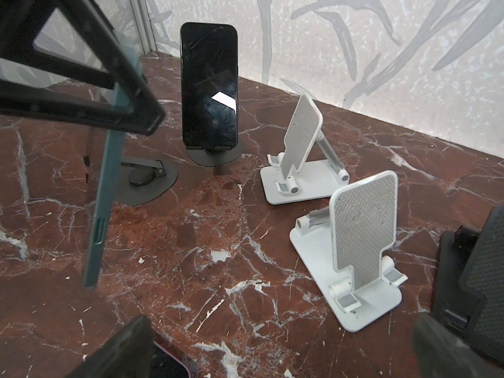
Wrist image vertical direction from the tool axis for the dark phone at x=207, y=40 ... Up
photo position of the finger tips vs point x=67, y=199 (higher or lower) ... Lower
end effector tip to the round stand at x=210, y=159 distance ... 31.5 centimeters
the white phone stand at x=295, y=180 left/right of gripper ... Right
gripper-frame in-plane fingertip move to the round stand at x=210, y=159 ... Left by 10.6 centimeters, then down by 6.1 centimeters
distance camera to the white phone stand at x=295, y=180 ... 31.6 centimeters
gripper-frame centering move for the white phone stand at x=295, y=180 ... Right by 1.5 centimeters, then down by 5.6 centimeters
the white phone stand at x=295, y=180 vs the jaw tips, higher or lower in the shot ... Higher
